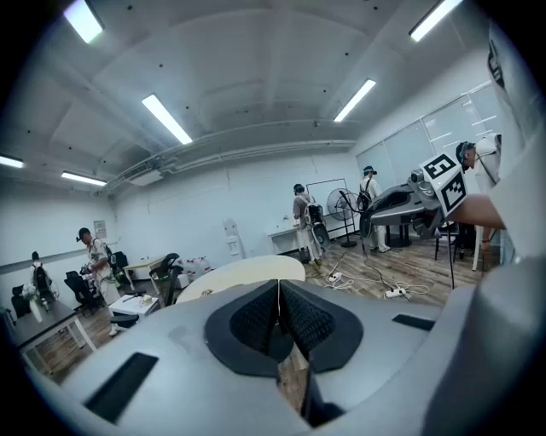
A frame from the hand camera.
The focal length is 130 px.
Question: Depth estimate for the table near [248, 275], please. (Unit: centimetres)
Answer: 97.5 centimetres from the camera.

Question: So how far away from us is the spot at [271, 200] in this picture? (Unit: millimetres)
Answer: The spot at [271, 200] sits about 3279 millimetres away.

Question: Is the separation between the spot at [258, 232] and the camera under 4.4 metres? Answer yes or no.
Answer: Yes.

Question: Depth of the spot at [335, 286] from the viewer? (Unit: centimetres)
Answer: Estimated at 153.7 centimetres.

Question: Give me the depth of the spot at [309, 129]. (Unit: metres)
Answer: Close to 3.150 metres.

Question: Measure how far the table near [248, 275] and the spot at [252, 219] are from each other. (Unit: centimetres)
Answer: Approximately 230.3 centimetres.

